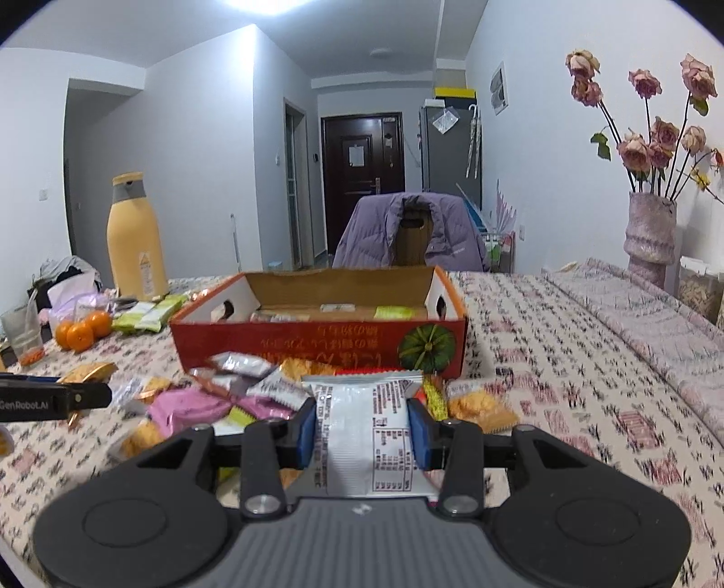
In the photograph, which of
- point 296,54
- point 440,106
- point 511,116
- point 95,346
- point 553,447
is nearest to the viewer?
point 553,447

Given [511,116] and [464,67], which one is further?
[464,67]

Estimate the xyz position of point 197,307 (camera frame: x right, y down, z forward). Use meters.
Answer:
(-0.216, -0.025, 0.400)

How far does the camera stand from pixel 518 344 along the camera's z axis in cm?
41.1

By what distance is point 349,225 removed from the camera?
135.3 centimetres

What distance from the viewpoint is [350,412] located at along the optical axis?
12.8 cm

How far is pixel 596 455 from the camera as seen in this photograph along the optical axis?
21.4cm

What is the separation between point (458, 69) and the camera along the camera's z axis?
2.825m

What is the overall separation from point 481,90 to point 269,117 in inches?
79.08

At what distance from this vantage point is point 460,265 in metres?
1.249

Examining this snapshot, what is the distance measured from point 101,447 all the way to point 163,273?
573 millimetres

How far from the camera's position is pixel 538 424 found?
0.866 feet

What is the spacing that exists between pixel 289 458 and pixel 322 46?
4222mm

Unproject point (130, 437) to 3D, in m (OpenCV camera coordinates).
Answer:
(-0.202, 0.097, 0.231)

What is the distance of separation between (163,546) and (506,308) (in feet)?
1.881

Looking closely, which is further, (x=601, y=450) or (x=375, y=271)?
(x=375, y=271)

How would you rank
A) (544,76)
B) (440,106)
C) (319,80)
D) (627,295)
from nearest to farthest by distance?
1. (627,295)
2. (544,76)
3. (440,106)
4. (319,80)

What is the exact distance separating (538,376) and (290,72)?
166.79 inches

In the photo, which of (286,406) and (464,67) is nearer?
(286,406)

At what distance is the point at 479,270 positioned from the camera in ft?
4.166

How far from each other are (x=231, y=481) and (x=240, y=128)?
305.6 centimetres

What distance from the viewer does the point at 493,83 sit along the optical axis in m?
1.899

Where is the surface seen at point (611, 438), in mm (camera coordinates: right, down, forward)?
(221, 99, 227)
